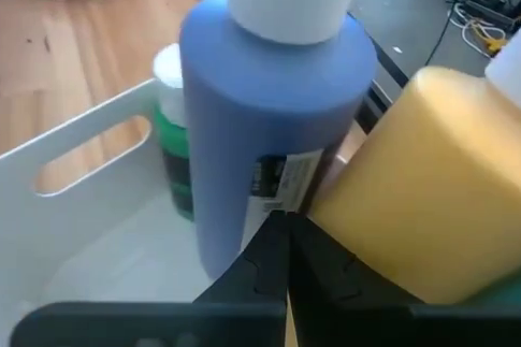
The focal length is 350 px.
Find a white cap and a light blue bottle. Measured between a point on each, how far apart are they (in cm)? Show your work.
White cap: pixel (290, 18), depth ≈ 7.4 cm
Light blue bottle: pixel (278, 53), depth ≈ 8.1 cm
Offset in the image plane ≈ 0.5 cm
Depth offset = 8.1 − 7.4 = 0.7 cm
Total distance = √(offset in the image plane² + depth offset²) = √(0.5² + 0.7²) = 0.9 cm
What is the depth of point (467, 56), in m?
1.741
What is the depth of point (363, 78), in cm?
8.4
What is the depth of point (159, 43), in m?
0.292
